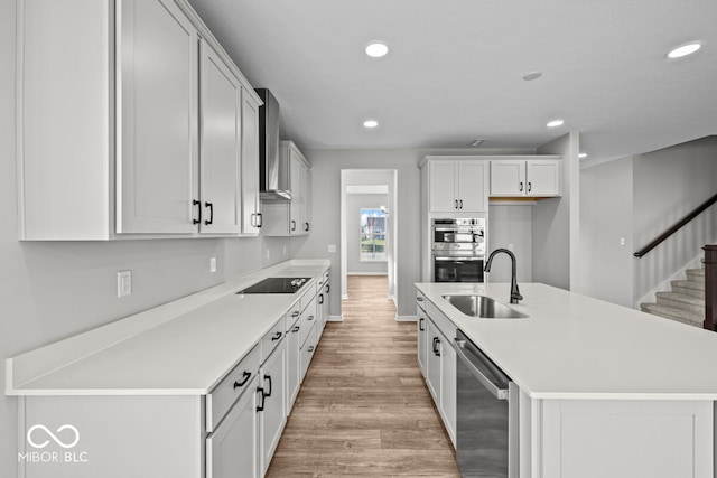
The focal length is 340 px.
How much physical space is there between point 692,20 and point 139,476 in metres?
3.51

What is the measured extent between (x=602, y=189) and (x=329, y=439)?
6572 millimetres

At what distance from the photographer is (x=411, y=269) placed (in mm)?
5180

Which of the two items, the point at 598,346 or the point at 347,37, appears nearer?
the point at 598,346

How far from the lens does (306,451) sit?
2074 millimetres

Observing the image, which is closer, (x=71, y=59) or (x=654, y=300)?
(x=71, y=59)

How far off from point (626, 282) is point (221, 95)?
22.1ft

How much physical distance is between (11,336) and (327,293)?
4.01 m

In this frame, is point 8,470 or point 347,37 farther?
point 347,37

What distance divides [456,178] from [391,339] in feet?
7.57

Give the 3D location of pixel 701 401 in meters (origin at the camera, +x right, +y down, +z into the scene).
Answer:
(1.04, 0.49, 1.02)

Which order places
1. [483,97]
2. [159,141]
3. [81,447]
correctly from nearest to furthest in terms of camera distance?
[81,447] < [159,141] < [483,97]

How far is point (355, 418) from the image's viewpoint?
8.04ft

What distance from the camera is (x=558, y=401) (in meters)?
1.03

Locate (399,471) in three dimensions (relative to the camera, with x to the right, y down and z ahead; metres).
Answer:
(0.23, 1.31, 1.90)

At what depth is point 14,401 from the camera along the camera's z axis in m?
1.06

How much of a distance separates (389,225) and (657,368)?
6.87 m

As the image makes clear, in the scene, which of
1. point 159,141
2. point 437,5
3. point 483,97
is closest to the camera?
point 159,141

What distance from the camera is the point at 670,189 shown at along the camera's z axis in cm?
565

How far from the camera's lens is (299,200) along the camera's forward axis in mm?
4391

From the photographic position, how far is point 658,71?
2.67m

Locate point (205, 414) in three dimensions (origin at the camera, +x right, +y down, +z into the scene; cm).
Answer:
(-48, 55, 106)

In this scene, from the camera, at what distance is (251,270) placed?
3469mm
